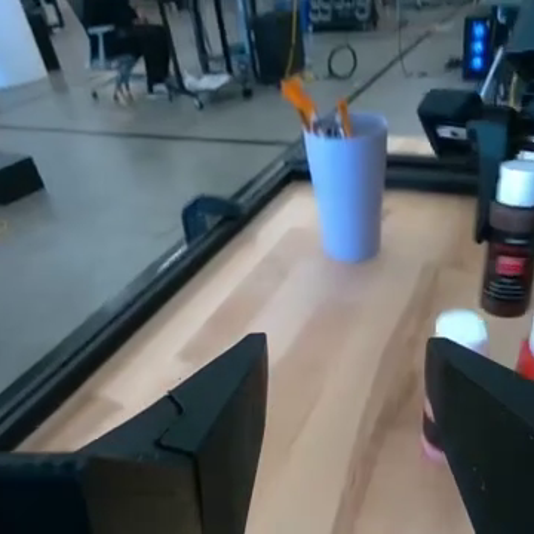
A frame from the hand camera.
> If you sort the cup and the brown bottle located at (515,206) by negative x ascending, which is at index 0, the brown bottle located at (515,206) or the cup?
The brown bottle
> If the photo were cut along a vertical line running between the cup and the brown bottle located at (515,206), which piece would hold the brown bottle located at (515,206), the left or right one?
Right
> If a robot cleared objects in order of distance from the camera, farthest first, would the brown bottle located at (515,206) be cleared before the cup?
No
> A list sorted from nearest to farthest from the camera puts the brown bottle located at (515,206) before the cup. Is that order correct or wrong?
Correct
